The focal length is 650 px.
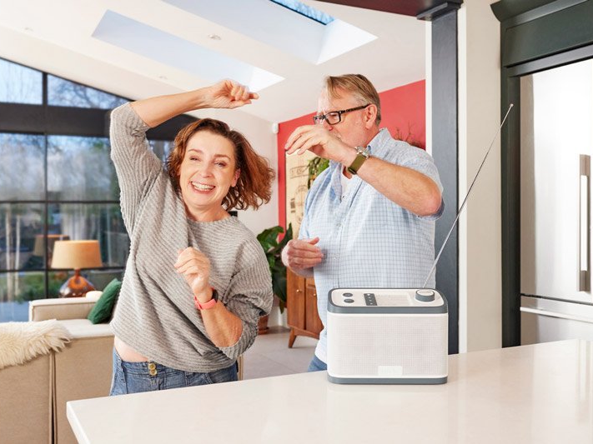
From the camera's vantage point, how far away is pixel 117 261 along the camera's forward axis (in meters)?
7.60

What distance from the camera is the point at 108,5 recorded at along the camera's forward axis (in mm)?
4820

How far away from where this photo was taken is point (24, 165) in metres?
7.18

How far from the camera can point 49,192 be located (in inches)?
288

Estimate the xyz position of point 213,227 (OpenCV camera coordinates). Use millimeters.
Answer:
(-209, 15, 1653)

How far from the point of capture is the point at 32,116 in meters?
7.23

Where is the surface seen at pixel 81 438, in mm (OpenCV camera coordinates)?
(-345, 348, 1048)

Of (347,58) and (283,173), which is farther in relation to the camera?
(283,173)

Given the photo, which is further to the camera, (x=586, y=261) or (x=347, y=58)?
(x=347, y=58)

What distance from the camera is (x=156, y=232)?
160 centimetres

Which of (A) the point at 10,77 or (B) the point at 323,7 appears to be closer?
(B) the point at 323,7

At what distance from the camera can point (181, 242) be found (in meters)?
1.59

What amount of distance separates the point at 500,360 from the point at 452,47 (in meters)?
2.04

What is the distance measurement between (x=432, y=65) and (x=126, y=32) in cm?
357

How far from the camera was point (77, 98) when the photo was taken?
744 cm

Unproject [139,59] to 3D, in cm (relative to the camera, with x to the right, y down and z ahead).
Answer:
(-148, -153, 616)

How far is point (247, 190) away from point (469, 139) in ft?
5.59

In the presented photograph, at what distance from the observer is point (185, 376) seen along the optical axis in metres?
1.59

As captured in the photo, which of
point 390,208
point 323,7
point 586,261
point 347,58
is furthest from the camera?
point 347,58

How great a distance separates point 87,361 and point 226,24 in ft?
8.75

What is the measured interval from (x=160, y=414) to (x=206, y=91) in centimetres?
82

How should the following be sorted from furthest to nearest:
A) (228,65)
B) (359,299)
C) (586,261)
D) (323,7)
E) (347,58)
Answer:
1. (228,65)
2. (347,58)
3. (323,7)
4. (586,261)
5. (359,299)

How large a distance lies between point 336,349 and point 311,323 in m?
4.57
